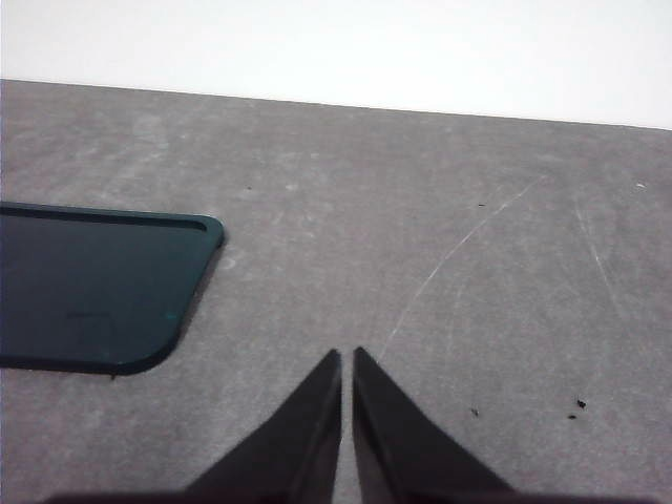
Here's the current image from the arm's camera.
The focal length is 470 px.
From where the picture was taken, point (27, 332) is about 27.2 cm away.
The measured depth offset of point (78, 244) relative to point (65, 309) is 5.9 cm.
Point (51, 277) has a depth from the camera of 31.4 cm.
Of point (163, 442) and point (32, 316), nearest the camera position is point (163, 442).
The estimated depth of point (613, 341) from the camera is 30.2 cm.
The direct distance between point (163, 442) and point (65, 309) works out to 12.1 cm.
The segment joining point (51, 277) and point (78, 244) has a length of 4.2 cm.
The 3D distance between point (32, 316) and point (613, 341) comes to 35.8 cm.
